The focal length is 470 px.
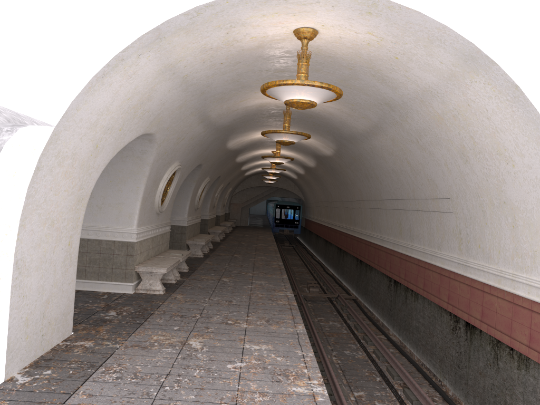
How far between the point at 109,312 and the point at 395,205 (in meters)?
6.74

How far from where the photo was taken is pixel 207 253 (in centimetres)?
1600

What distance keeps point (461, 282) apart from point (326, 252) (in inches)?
623

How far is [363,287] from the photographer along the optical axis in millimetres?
14678

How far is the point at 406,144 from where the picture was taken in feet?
27.4

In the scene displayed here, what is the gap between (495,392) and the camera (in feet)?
20.9

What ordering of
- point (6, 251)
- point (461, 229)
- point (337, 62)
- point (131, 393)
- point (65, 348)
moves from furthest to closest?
point (461, 229)
point (337, 62)
point (6, 251)
point (65, 348)
point (131, 393)

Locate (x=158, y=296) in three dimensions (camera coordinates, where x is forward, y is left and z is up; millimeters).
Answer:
(8757, 2089, -1753)

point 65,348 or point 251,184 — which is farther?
point 251,184

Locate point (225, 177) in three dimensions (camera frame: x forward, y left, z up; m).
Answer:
(21.64, 2.06, 1.13)

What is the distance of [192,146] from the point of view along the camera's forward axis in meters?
10.6

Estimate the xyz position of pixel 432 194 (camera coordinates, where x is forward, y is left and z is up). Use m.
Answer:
(8.39, -2.92, 0.15)

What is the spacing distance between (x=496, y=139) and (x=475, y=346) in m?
3.28

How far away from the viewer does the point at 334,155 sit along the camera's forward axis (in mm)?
14263

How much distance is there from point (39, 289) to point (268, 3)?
3912 mm

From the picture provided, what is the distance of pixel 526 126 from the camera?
4.89 metres

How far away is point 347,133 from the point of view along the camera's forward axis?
1084cm

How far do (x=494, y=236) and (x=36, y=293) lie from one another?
5.76 metres

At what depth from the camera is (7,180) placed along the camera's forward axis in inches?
244

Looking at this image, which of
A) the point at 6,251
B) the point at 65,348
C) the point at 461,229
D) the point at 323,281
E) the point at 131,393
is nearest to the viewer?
the point at 131,393

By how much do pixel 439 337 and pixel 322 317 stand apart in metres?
4.80

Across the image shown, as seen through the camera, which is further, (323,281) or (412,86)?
(323,281)

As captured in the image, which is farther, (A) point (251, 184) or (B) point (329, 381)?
(A) point (251, 184)
